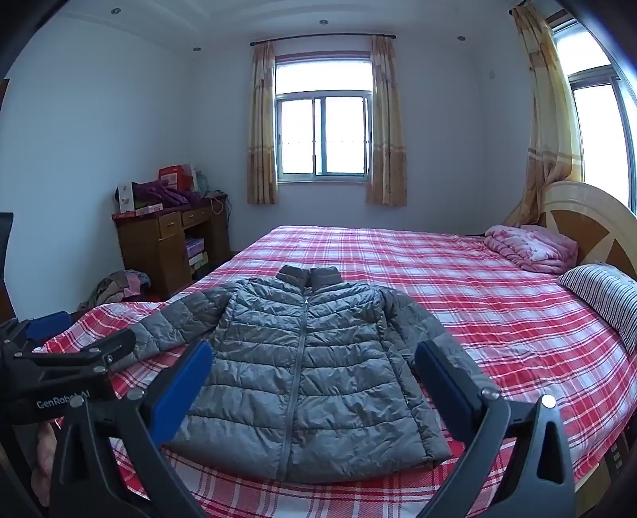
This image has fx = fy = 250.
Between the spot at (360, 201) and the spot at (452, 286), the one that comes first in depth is the spot at (452, 286).
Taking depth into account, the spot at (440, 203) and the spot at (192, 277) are 2.5 meters apart.
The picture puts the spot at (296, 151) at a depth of 2.4 meters.
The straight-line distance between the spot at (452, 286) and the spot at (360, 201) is 1.7 meters.
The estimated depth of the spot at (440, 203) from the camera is 2.2 meters.
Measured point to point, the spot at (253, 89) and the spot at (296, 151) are 0.9 meters apart.
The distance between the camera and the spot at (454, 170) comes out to 2.0 meters.
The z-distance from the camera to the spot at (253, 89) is 2.0 meters.
